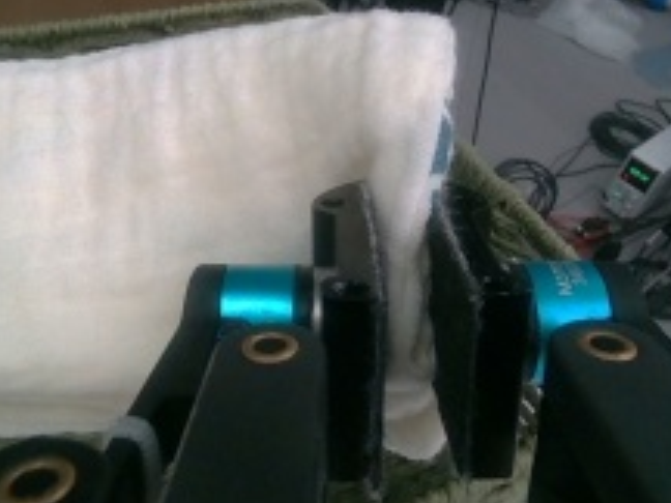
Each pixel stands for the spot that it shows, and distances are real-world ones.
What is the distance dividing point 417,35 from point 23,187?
0.065 m

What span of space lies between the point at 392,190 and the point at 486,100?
6.042 feet

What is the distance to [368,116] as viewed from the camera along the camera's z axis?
0.091 metres

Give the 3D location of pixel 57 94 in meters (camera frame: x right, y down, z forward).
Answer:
(-0.045, -0.026, 0.108)

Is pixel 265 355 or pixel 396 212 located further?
pixel 396 212

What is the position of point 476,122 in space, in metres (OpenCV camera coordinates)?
(0.365, -0.336, 1.742)

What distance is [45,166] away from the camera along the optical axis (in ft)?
0.344

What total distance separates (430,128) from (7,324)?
6.8 centimetres

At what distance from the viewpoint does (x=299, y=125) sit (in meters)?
0.098

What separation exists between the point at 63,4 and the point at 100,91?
5.978ft

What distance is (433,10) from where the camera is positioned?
1.222 metres

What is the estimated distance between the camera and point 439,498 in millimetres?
172

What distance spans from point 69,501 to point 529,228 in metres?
0.232

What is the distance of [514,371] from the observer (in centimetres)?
6.6

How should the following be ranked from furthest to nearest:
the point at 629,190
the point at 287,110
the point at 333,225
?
the point at 629,190, the point at 287,110, the point at 333,225

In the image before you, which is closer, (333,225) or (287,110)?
(333,225)

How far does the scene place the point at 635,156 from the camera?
4.729 feet

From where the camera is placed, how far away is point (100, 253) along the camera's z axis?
0.102m

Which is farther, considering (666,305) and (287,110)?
(666,305)

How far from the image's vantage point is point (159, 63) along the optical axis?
106 mm

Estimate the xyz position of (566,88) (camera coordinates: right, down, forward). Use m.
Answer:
(0.673, -0.477, 1.951)

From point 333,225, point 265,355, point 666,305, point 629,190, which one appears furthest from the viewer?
point 629,190

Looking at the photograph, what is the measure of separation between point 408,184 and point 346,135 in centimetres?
1.5
